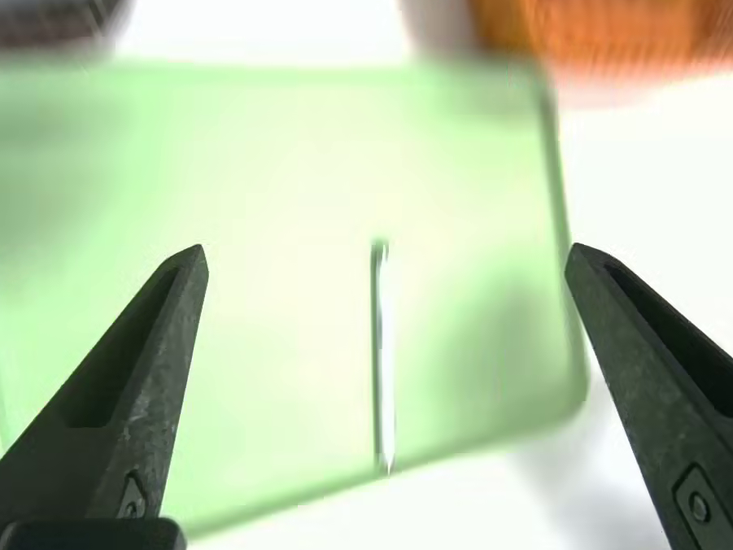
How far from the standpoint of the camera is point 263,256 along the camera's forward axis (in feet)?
1.026

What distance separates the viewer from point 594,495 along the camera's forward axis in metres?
0.413

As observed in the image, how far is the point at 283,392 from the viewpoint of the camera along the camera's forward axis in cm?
31.6

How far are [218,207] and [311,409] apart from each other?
13.5 centimetres

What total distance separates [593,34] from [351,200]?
0.247 metres

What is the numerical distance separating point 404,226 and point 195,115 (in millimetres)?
147

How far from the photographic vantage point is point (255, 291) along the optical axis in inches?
12.21

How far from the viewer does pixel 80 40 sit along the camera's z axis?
194 millimetres

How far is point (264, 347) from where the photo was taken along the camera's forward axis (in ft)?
1.023

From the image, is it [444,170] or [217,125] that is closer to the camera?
[217,125]

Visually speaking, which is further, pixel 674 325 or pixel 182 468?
pixel 182 468

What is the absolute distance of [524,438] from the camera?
387 millimetres

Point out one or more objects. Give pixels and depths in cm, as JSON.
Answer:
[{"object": "pen", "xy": [382, 360], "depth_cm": 33.9}, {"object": "tray", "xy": [73, 189], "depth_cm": 27.3}]

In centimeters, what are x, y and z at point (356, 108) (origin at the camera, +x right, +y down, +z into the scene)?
(-0.7, -10.8, 34.0)

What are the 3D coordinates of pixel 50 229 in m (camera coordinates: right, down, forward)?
(-0.167, -0.024, 0.269)

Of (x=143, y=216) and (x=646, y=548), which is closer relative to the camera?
(x=143, y=216)

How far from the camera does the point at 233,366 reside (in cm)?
30.4

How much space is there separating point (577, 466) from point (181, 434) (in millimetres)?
295
